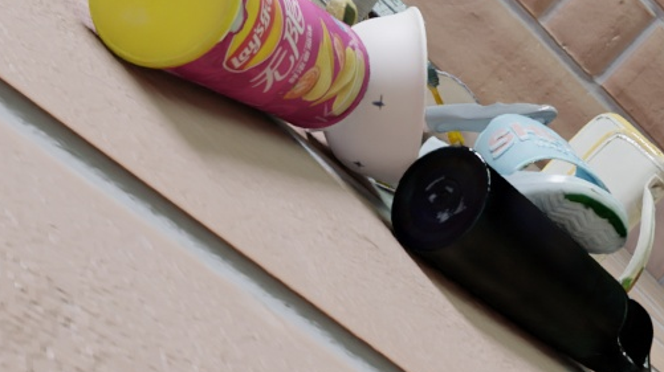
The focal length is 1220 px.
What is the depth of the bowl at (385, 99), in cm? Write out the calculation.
Edge pixels: (416, 7), (365, 177)
Real size ≈ 11.2 cm
Size in pixels = √((416 − 365)² + (177 − 7)²) = 177 px
Depth = focal length × real size ÷ size in pixels = 1220 × 11.2 ÷ 177 = 77.2 cm
